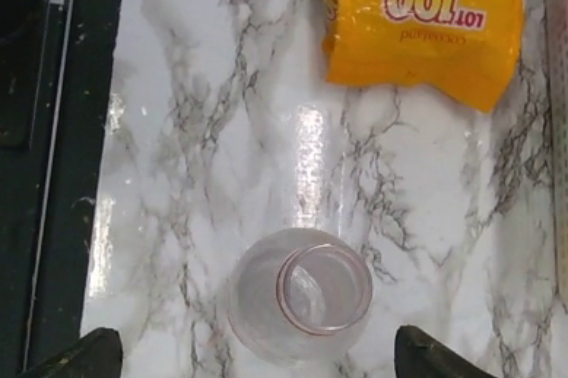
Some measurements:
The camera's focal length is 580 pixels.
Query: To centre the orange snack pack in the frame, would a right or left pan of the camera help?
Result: right
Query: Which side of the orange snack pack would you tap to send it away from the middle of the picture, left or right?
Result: left
